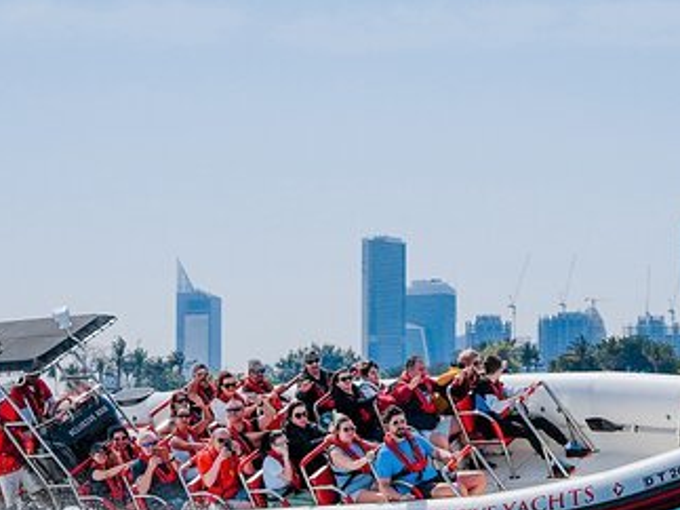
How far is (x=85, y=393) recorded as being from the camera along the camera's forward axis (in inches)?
591

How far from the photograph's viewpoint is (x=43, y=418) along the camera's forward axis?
48.3ft

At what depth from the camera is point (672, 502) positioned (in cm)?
1159

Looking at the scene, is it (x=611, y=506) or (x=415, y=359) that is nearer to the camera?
(x=611, y=506)

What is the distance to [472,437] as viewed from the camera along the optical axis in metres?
14.2

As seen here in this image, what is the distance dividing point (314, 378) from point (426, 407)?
1214 millimetres

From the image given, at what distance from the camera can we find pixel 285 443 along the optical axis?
1350 cm

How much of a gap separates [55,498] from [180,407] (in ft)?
5.34

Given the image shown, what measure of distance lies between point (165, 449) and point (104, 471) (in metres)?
0.60

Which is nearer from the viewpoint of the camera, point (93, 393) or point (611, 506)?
point (611, 506)

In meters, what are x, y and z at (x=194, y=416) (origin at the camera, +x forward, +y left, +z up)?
(15.69, 1.52, -1.70)

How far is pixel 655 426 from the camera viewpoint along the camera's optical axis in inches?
551

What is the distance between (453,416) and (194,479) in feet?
8.37

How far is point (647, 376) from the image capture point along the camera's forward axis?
14.4 meters

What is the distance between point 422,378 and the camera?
14006 mm

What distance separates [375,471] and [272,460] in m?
1.19

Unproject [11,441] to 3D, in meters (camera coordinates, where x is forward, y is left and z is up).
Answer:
(14.23, 3.09, -1.77)

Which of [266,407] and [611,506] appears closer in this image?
[611,506]

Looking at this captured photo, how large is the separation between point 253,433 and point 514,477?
2.58 m

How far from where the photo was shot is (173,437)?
14645 mm

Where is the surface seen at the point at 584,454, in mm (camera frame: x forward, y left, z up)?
(14183, -2366, -1931)
